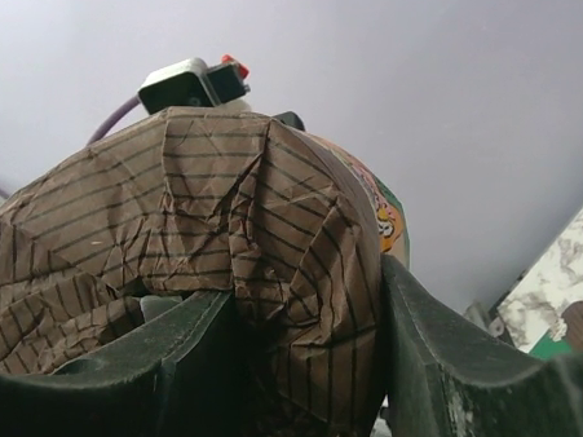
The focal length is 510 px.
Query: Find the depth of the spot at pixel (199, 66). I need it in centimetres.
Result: 31.1 centimetres
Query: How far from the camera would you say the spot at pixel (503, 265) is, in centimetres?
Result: 76.6 centimetres
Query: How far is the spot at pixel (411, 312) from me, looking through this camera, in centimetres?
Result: 9.5 centimetres
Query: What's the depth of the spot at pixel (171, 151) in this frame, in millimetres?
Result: 124 millimetres
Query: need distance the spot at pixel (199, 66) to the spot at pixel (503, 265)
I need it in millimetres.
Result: 619 millimetres
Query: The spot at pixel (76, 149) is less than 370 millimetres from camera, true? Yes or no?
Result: no
